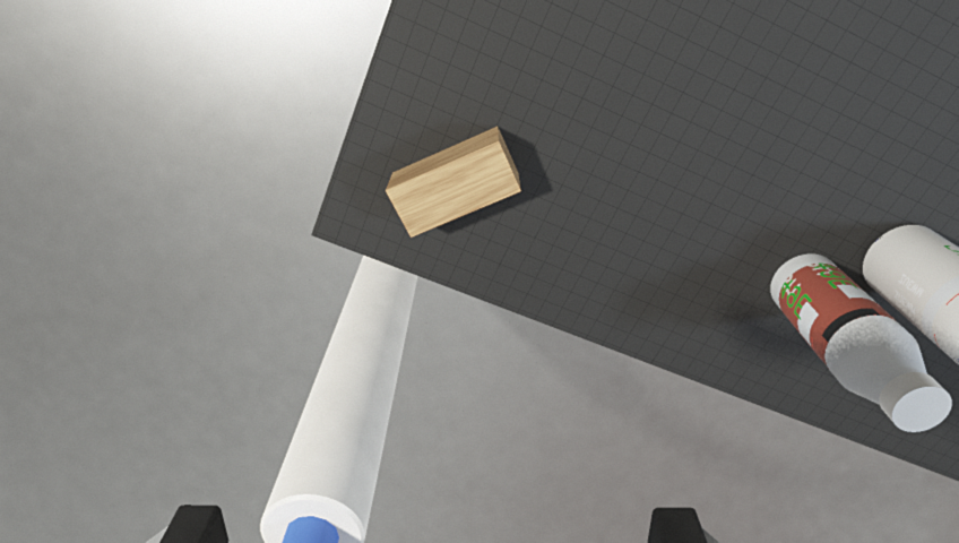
how far forward must the claw go to be level with the block at <454, 182> Answer: 282 millimeters
Give the straight-line distance between the bottle at <860, 342> and the tool tip. Answer: 325 millimeters
the move, not forward, that aims the claw at the spot at <607, 18>? Answer: right 84 millimeters and up 72 millimeters
Which direction, left or right, aligns the end effector with the spot at <705, 381>? Answer: right
Along the approach direction, how far must the gripper still advance to reach the spot at <705, 381>? Answer: 317 millimeters
How far above or below the gripper's pointing line does the spot at <467, 97> sit in the in-hand camera? Answer: up 25 millimeters
